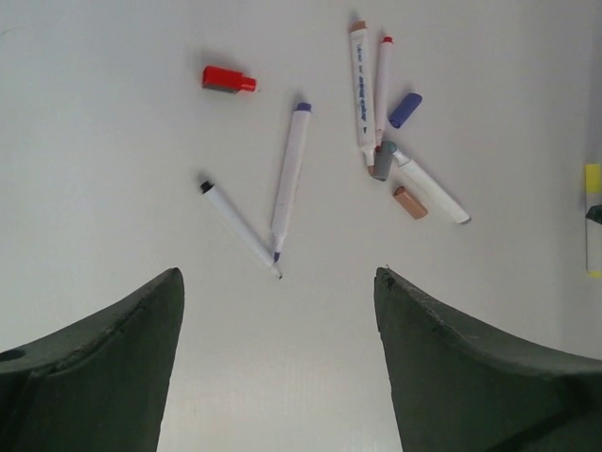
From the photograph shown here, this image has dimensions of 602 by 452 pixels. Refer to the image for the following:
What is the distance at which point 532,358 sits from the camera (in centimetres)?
6.9

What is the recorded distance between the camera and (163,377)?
0.396ft

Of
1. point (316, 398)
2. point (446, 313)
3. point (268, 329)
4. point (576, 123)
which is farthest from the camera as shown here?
point (576, 123)

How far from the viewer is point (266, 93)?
0.28m

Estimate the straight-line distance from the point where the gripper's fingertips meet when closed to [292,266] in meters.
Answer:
0.14

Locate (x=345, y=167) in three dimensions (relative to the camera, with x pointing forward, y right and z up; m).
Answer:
(0.308, 0.033, 0.044)

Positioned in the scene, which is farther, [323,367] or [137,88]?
[323,367]

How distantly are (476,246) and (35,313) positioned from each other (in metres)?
0.35

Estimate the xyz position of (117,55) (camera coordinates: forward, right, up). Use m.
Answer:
(0.234, -0.109, 0.101)

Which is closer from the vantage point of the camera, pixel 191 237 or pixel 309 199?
pixel 191 237

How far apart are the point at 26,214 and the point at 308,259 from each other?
180mm

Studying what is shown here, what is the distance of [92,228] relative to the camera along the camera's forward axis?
0.767ft

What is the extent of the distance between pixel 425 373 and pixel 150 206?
200 mm

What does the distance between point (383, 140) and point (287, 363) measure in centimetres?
18.6

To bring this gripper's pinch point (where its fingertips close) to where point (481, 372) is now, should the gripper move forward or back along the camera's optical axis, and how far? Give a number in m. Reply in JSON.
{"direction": "back", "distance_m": 0.079}

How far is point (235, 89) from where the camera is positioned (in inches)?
10.22

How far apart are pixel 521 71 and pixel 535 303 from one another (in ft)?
0.75

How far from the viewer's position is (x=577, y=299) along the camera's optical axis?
17.59 inches

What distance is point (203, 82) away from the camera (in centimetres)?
25.3

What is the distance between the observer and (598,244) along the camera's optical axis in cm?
45.4

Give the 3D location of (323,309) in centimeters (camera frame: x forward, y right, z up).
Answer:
(30.6, 1.6, -6.3)

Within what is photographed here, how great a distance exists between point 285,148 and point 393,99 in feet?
0.34

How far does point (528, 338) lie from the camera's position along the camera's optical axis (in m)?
0.41

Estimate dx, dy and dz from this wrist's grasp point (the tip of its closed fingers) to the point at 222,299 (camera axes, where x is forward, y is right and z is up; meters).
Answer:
(0.122, -0.045, -0.032)

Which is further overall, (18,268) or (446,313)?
(18,268)

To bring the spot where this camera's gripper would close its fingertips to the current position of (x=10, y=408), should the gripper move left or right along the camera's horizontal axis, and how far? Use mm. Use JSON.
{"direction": "left", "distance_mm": 31}

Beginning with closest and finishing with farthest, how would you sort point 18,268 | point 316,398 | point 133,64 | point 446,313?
point 446,313
point 18,268
point 133,64
point 316,398
